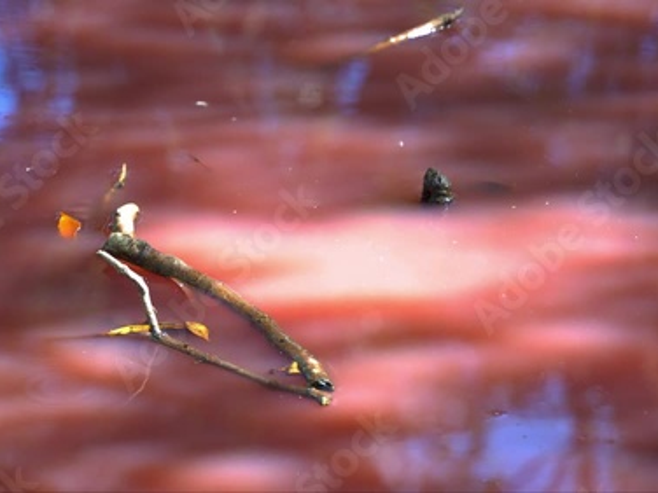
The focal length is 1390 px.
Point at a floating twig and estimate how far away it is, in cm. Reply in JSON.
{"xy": [200, 354], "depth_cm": 92.9}
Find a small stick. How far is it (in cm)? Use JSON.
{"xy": [223, 294], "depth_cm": 95.8}
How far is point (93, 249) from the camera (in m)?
0.990
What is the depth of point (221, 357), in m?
0.929
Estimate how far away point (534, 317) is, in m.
0.948
